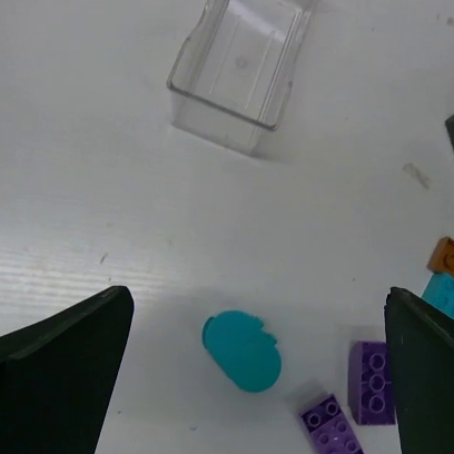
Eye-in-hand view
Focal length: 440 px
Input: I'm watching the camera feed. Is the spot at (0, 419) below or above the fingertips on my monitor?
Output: below
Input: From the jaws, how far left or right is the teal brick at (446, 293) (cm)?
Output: 15.7 cm to the right
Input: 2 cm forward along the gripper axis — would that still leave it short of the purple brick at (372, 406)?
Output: yes
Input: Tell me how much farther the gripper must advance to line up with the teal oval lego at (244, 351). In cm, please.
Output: roughly 5.8 cm
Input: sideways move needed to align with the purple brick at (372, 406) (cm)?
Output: 8.9 cm to the right
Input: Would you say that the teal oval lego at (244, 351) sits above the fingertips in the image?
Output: no
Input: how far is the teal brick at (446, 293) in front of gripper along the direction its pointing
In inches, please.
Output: roughly 4.9 in
